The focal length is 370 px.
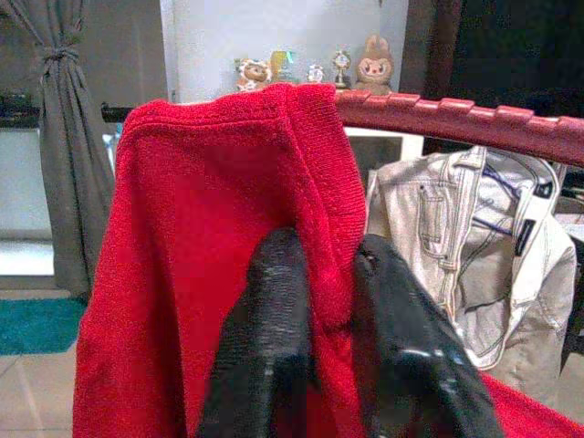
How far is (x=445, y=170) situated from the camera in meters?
0.670

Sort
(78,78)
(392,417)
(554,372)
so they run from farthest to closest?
(78,78) > (554,372) > (392,417)

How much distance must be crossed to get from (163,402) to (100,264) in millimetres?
57

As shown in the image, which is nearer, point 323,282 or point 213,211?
point 323,282

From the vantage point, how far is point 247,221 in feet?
0.337

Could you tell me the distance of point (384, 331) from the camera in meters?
0.062

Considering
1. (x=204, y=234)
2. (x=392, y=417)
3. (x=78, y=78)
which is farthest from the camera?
(x=78, y=78)

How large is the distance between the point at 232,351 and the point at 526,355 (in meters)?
0.773

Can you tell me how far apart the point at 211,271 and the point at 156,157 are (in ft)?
0.123

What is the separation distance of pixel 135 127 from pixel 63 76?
141.6cm

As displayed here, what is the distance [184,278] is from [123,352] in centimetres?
4.0

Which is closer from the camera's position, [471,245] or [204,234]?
[204,234]

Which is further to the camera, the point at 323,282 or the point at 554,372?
the point at 554,372

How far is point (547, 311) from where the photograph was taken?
0.628m

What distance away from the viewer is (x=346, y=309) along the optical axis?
80 mm

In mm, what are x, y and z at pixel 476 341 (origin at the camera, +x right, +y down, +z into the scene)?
(302, 205, 619)

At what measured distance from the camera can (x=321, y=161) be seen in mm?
82

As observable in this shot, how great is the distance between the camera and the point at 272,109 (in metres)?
0.083

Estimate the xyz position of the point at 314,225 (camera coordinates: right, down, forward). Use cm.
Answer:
(0.4, 0.1, 8.3)

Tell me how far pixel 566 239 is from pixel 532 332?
0.590ft

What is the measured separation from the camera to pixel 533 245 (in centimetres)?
58.8

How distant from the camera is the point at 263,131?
8.5cm

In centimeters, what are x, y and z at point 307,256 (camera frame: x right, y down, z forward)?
(0.2, 0.8, 8.3)
